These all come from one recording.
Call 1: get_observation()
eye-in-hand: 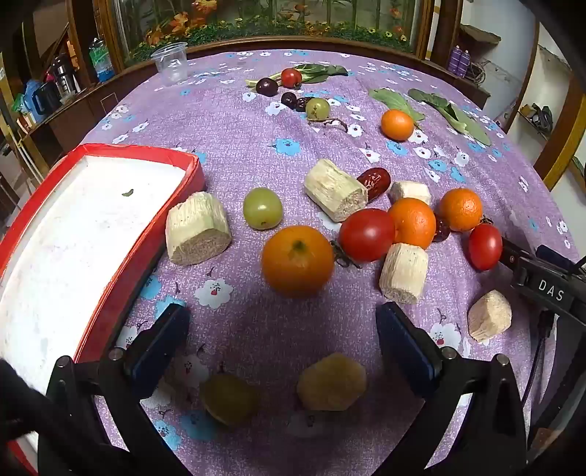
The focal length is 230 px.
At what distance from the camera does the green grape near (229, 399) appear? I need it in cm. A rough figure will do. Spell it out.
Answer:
seven centimetres
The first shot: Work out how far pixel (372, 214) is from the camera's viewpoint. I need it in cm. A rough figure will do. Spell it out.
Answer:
eleven centimetres
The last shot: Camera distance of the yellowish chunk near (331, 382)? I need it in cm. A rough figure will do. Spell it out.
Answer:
eight centimetres
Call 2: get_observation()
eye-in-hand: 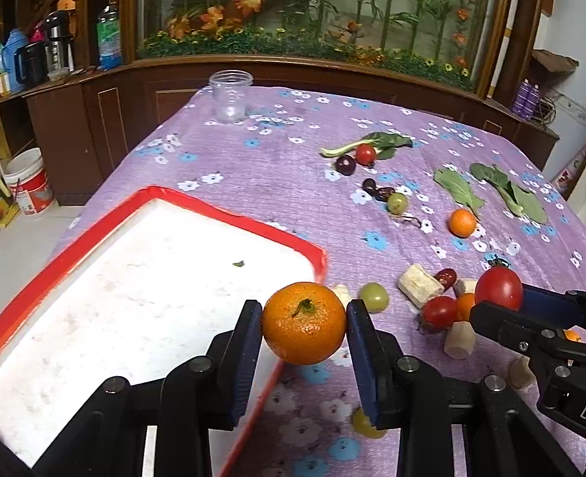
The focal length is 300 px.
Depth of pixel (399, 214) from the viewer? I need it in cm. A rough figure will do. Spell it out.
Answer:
thirty-four centimetres
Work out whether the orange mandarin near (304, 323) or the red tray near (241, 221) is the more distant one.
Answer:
the red tray
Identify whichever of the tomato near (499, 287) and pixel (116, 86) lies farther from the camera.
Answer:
pixel (116, 86)
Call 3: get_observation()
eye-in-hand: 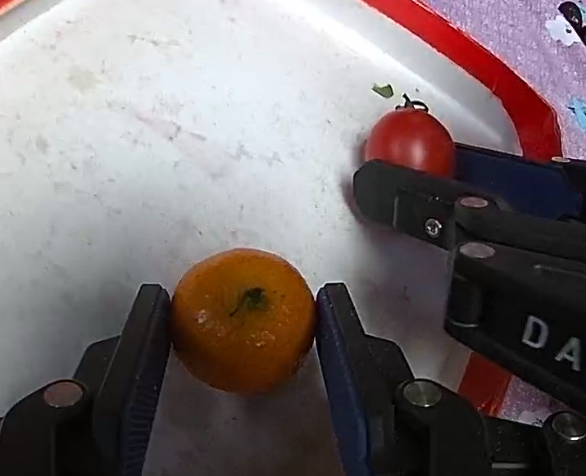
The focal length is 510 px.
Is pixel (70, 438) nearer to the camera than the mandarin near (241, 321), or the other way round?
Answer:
pixel (70, 438)
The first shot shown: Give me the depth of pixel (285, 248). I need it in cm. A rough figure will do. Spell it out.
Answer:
ten centimetres
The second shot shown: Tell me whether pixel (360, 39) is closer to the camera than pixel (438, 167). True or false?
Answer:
false
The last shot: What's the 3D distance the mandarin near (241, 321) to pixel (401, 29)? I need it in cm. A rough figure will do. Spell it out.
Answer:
sixteen centimetres
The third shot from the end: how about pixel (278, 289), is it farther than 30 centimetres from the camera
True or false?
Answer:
false
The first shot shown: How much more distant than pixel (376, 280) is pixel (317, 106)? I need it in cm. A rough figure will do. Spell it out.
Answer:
eight centimetres
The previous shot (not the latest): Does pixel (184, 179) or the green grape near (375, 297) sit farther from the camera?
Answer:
pixel (184, 179)
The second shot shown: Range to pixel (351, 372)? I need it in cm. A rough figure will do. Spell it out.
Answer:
twenty centimetres
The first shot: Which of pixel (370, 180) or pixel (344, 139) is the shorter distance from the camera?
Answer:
pixel (370, 180)
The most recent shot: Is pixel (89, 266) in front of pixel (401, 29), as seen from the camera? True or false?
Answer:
true
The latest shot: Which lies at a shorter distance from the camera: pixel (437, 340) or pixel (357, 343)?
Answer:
pixel (357, 343)
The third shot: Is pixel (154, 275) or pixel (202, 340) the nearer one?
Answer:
pixel (202, 340)
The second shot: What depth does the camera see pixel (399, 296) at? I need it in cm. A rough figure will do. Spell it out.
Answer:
twenty-five centimetres
